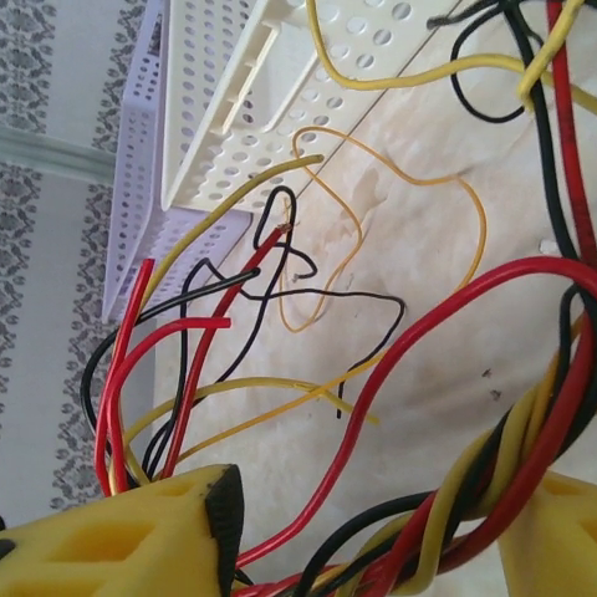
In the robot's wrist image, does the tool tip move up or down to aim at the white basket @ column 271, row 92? up
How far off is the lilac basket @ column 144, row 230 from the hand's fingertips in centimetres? 33.9
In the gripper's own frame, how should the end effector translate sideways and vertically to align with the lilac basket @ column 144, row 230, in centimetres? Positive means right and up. (-16.8, -3.9)
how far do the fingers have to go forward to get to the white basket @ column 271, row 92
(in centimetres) 19.3
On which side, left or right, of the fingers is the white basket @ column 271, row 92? left
